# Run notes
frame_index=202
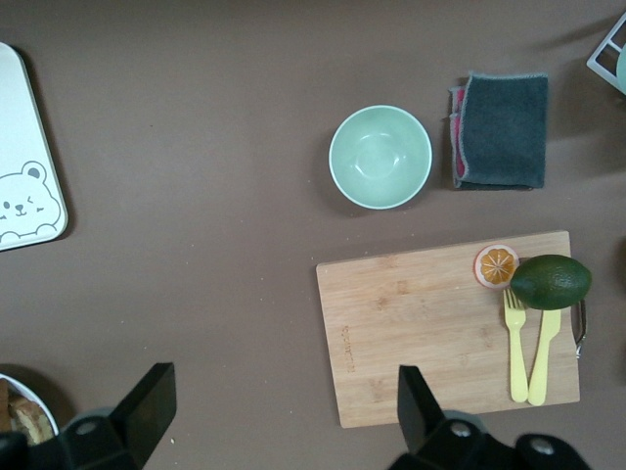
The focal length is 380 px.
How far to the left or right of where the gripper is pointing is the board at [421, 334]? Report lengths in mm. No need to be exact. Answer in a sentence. Measured left/right from the fingertips, the board at [421, 334] sits 157 mm right.
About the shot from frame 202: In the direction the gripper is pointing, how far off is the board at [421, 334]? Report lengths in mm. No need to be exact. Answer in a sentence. Only counting the approach direction, the board at [421, 334] is forward of the fingertip plane by 334 mm.
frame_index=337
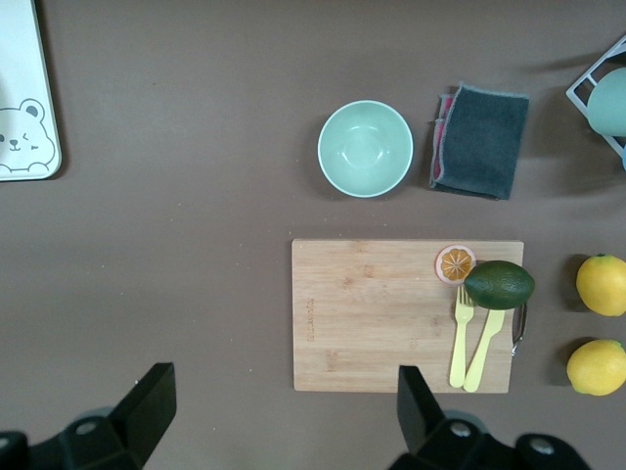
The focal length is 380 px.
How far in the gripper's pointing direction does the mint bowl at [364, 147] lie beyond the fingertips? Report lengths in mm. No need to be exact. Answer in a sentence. Projected onto the approach axis, the distance from the fingertips to the mint bowl at [364, 147] comes to 371 mm.
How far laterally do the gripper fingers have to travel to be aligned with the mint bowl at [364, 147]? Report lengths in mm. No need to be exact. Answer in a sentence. I need to move sideways to line up with the mint bowl at [364, 147], and the move is 81 mm right.
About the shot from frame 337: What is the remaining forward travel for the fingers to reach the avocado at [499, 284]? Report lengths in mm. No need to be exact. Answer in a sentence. The axial distance from the jaws to the avocado at [499, 284] is 315 mm.
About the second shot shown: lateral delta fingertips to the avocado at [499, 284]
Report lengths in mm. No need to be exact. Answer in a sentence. Relative to the jaws, the side-to-side position of the avocado at [499, 284] is 250 mm right.
